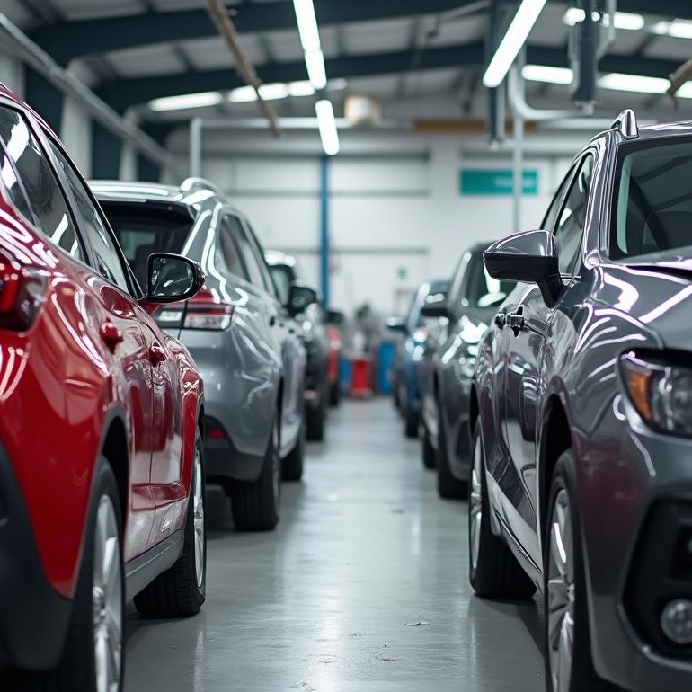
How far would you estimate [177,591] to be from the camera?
4986mm

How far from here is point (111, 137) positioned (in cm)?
2368

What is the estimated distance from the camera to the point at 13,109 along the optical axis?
336cm

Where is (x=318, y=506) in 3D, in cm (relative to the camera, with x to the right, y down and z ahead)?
(-17, 102, 875)

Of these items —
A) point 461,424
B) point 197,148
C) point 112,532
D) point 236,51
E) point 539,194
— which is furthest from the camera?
point 539,194

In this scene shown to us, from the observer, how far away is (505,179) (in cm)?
2925

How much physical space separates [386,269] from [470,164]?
2.87 m

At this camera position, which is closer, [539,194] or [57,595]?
[57,595]

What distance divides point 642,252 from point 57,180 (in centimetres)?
156

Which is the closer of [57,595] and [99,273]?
[57,595]

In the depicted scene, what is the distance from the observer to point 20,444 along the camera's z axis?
2604 mm

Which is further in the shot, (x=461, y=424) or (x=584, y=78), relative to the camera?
(x=584, y=78)

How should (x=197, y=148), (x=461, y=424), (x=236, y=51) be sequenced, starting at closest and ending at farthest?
1. (x=461, y=424)
2. (x=236, y=51)
3. (x=197, y=148)

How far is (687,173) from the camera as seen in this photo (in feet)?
13.0

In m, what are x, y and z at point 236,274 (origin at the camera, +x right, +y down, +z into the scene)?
(-0.55, -0.36, 6.96)

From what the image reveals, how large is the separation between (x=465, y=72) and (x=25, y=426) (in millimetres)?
25021

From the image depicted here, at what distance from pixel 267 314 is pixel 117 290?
145 inches

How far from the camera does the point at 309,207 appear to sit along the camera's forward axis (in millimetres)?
29296

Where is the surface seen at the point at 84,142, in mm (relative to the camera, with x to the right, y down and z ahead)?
(-4348, -3391, 22965)

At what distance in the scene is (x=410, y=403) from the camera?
14.1m

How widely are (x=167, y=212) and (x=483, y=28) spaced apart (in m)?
18.0

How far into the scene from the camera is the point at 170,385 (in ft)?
13.8

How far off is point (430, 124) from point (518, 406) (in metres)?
25.4
